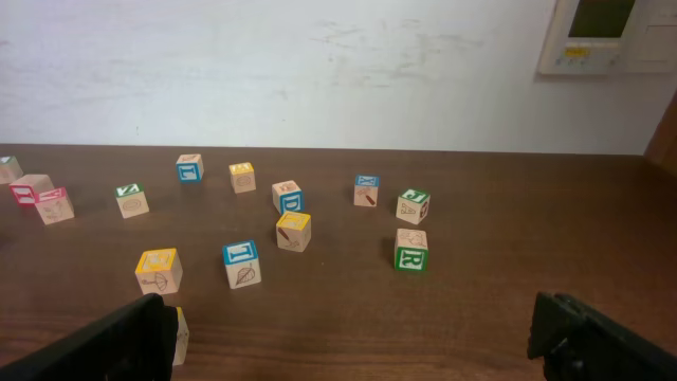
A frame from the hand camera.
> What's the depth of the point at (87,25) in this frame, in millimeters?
About 530mm.
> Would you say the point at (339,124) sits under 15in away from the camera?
no
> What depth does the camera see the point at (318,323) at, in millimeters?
Maybe 298mm.
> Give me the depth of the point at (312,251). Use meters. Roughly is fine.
It's about 0.38m away.
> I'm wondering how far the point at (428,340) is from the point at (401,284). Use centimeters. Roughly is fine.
Estimated: 6cm.
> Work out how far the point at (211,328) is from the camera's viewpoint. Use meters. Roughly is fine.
The point at (211,328) sits about 0.29m away.
